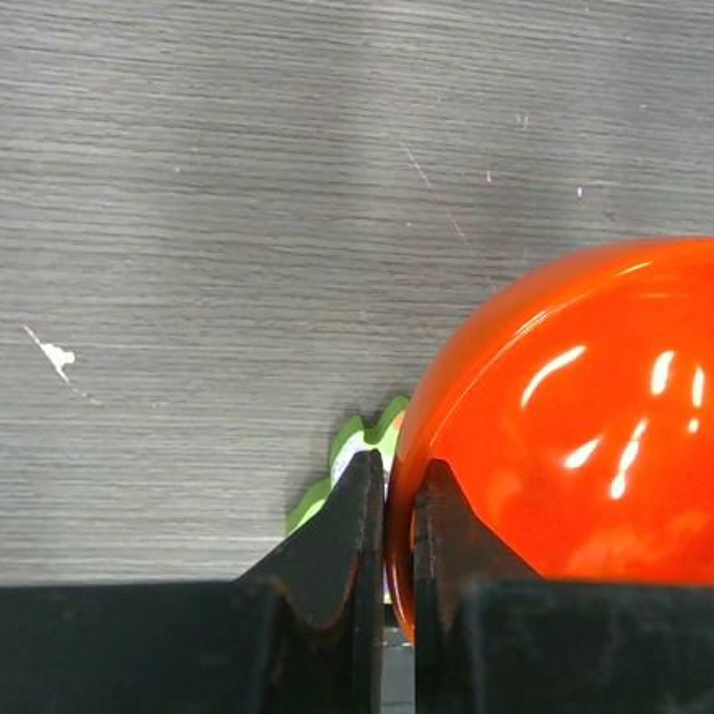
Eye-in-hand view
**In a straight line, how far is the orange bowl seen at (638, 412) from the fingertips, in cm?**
6.0 centimeters

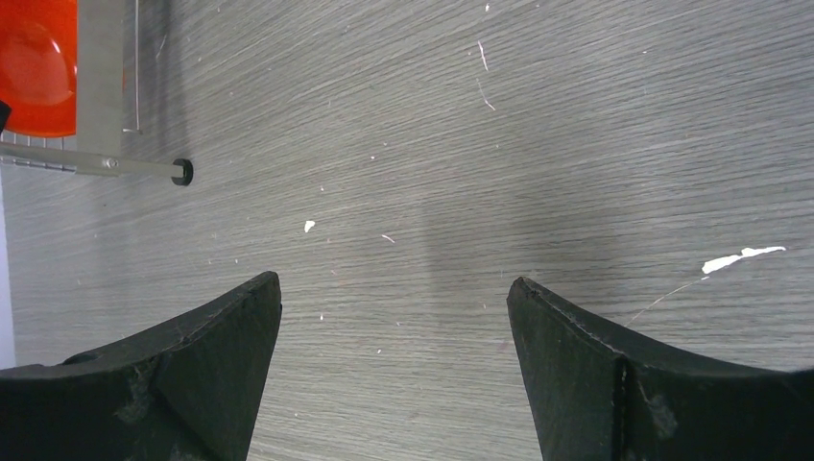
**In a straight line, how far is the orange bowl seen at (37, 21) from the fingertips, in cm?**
34.8 centimeters

